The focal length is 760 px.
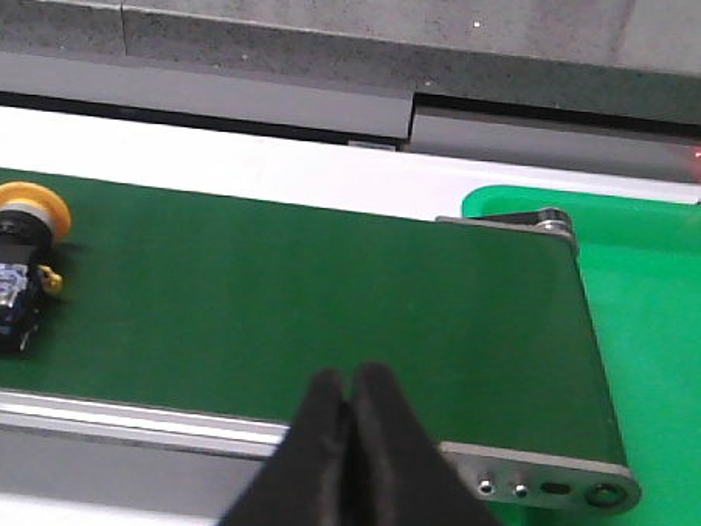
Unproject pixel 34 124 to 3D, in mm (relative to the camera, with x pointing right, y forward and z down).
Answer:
(-249, 599, -109)

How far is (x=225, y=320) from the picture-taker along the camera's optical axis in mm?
352

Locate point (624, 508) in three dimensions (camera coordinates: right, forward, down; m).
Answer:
(0.109, 0.313, 0.097)

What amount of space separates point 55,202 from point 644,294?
36.2 cm

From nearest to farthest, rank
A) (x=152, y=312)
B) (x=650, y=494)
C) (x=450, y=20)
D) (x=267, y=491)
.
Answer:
(x=267, y=491) → (x=152, y=312) → (x=650, y=494) → (x=450, y=20)

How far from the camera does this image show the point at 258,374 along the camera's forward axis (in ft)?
1.078

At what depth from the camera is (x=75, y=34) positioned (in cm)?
56.0

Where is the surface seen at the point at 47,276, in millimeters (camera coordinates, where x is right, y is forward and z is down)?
(-139, 352, 6)

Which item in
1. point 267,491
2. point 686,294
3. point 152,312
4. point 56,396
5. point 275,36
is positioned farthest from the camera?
point 275,36

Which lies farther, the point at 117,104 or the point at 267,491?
the point at 117,104

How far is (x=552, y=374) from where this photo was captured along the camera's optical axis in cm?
34.2

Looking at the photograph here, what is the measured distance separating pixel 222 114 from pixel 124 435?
0.347 m

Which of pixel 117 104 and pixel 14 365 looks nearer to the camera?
pixel 14 365

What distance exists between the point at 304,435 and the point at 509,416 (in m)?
0.245

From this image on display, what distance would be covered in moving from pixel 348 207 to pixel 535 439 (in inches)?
10.76

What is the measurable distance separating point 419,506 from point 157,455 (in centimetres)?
26.6

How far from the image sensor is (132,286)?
14.32 inches

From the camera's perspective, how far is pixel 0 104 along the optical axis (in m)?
0.618

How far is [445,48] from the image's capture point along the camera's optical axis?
547 mm

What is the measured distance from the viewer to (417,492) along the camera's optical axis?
7.9cm

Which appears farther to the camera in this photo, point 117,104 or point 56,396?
point 117,104

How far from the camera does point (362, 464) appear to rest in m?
0.089

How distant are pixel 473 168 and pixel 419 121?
57mm
